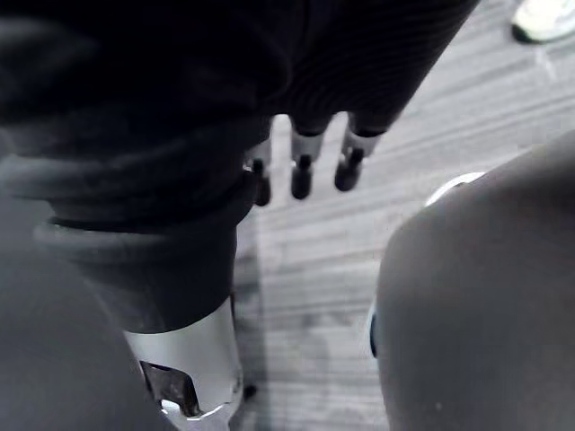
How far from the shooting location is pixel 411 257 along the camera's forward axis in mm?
163

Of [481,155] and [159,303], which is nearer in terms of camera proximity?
[159,303]

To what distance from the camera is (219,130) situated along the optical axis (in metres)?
0.05

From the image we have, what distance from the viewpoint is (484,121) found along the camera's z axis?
49.5 centimetres

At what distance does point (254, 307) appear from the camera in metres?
0.64

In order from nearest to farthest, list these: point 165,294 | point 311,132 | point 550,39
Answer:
point 165,294 → point 311,132 → point 550,39

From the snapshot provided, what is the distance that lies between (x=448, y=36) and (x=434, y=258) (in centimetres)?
11.1

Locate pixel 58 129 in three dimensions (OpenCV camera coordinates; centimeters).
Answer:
(-3.4, -1.5, 4.1)

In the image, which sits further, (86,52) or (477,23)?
(477,23)

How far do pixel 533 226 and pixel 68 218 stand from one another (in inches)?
6.77

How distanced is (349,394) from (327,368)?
0.193 feet

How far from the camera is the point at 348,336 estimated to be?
1.784ft

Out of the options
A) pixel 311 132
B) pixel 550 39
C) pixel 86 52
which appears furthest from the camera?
pixel 550 39

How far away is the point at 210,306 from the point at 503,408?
12.2 centimetres

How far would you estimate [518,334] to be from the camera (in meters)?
0.11

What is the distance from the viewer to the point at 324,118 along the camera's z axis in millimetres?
100

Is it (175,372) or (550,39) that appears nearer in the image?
(175,372)

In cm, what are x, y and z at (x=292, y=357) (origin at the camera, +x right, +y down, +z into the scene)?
(2.2, 28.8, 58.6)

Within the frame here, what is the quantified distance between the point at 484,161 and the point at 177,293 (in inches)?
23.21

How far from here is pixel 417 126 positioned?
54.3 centimetres

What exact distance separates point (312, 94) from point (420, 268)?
11.8 centimetres

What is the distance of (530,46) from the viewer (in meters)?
0.48

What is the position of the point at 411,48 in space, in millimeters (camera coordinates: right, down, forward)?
(34, -47, 72)
